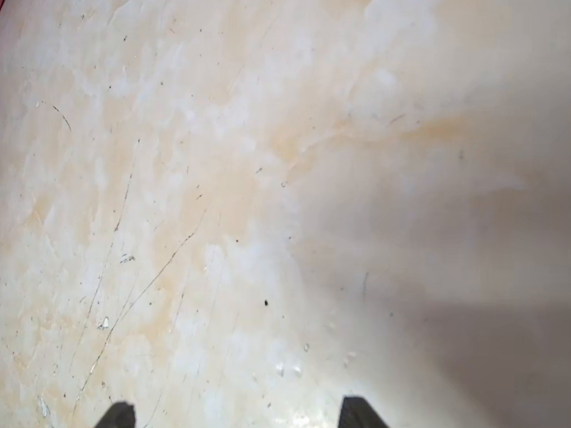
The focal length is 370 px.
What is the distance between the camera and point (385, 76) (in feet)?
0.438

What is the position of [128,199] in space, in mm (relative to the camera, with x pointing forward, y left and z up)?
(219, 98, 9)

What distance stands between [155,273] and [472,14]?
0.557ft

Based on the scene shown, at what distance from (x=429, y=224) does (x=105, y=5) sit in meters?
0.266

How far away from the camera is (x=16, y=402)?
301 millimetres

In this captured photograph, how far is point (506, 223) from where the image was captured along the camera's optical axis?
11.0cm

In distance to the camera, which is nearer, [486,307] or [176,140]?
[486,307]

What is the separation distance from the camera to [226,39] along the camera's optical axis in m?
0.181

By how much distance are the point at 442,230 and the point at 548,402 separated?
46mm

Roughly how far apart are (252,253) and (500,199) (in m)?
0.088

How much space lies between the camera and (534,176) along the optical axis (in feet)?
0.355

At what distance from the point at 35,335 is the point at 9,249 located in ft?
0.351

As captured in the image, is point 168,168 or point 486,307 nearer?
point 486,307

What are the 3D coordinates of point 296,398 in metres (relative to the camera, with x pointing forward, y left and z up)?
(0.141, -0.003, -0.064)

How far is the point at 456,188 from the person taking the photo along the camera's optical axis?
118 mm

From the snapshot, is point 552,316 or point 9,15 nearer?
point 552,316

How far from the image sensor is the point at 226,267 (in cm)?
16.7

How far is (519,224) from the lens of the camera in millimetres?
109

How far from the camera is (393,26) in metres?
0.134

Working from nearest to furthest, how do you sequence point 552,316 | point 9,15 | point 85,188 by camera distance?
point 552,316, point 85,188, point 9,15

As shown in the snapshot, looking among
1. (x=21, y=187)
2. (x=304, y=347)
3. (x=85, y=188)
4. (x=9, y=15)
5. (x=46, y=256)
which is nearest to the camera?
(x=304, y=347)

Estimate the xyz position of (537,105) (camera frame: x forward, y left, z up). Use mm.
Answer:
(109, -64, 26)

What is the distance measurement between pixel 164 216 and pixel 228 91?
71 millimetres
